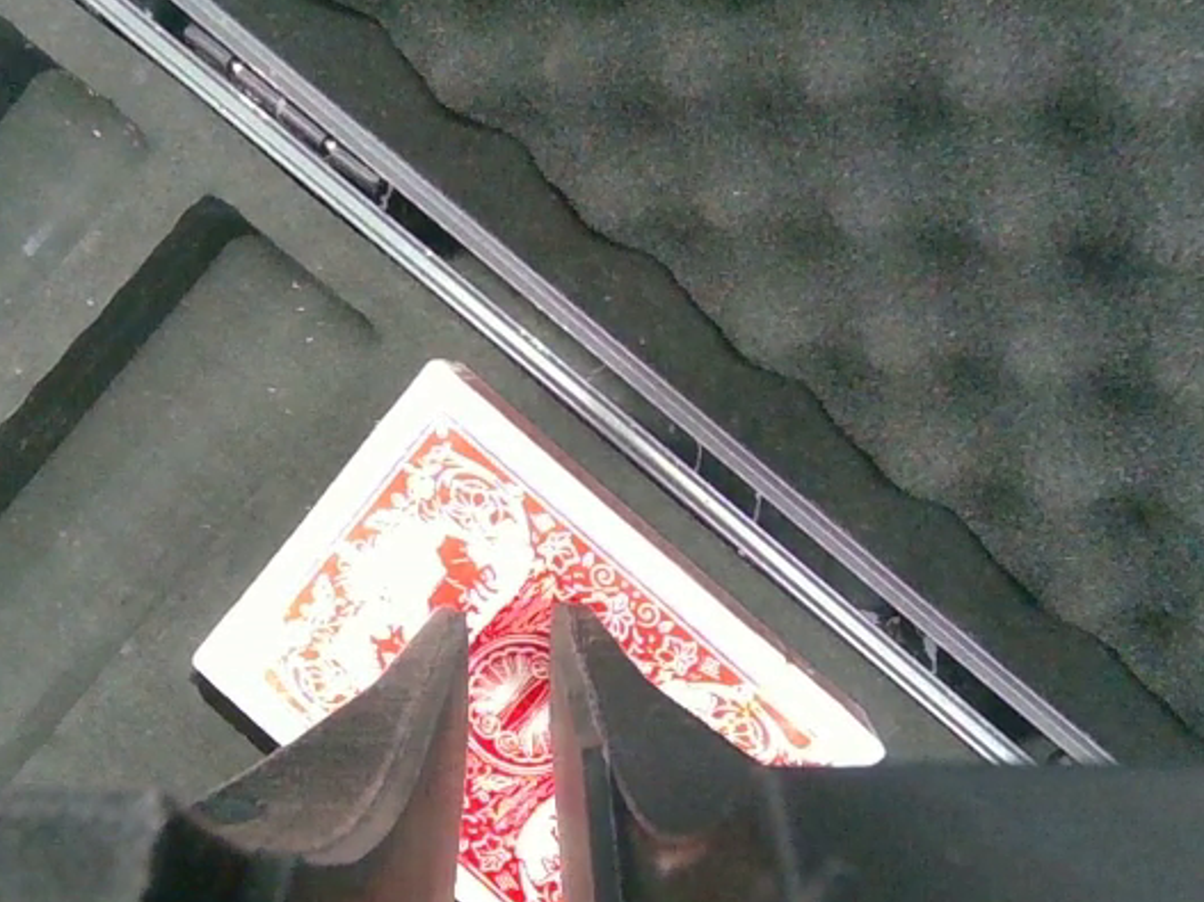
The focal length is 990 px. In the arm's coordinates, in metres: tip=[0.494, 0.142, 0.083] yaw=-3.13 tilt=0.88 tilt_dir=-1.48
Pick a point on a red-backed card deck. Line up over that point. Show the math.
Red-backed card deck: at (384, 546)
Spot straight below the gripper: (508, 623)
Offset right in the picture ≈ -0.020 m
Offset up in the picture ≈ 0.012 m
Picture right, in the arm's axes = (cos(yaw), sin(yaw)) = (cos(-3.13), sin(-3.13)) = (-1.000, -0.012)
Picture up, in the arm's axes = (-sin(yaw), cos(yaw)) = (0.012, -1.000)
Move = offset right × picture right + offset up × picture up = -0.020 × (-1.000, -0.012) + 0.012 × (0.012, -1.000) = (0.020, -0.012) m
New position = tip + move = (0.494, 0.142) + (0.020, -0.012) = (0.514, 0.130) m
Length of the move = √(0.020² + (-0.012)²) = 0.023 m
Lined up already (within 0.02 m)? 0.023 ≥ 0.02, so no
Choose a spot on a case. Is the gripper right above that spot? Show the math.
Case: at (7, 466)
Spot straight below the gripper: (508, 623)
Offset right in the picture ≈ -0.094 m
Offset up in the picture ≈ 0.026 m
Picture right, in the arm's axes = (cos(yaw), sin(yaw)) = (cos(-3.13), sin(-3.13)) = (-1.000, -0.012)
Picture up, in the arm's axes = (-sin(yaw), cos(yaw)) = (0.012, -1.000)
Move = offset right × picture right + offset up × picture up = -0.094 × (-1.000, -0.012) + 0.026 × (0.012, -1.000) = (0.094, -0.025) m
New position = tip + move = (0.494, 0.142) + (0.094, -0.025) = (0.588, 0.117) m
Length of the move = √(0.094² + (-0.025)²) = 0.097 m
Lined up (within 0.02 m)? 0.097 ≥ 0.02, so no
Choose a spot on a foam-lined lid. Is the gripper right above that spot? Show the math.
Foam-lined lid: at (1036, 218)
Spot straight below the gripper: (508, 623)
Offset right in the picture ≈ 0.074 m
Offset up in the picture ≈ 0.057 m
Picture right, in the arm's axes = (cos(yaw), sin(yaw)) = (cos(-3.13), sin(-3.13)) = (-1.000, -0.012)
Picture up, in the arm's axes = (-sin(yaw), cos(yaw)) = (0.012, -1.000)
Move = offset right × picture right + offset up × picture up = 0.074 × (-1.000, -0.012) + 0.057 × (0.012, -1.000) = (-0.073, -0.058) m
New position = tip + move = (0.494, 0.142) + (-0.073, -0.058) = (0.421, 0.084) m
Length of the move = √((-0.073)² + (-0.058)²) = 0.093 m
Lined up (within 0.02 m)? 0.093 ≥ 0.02, so no
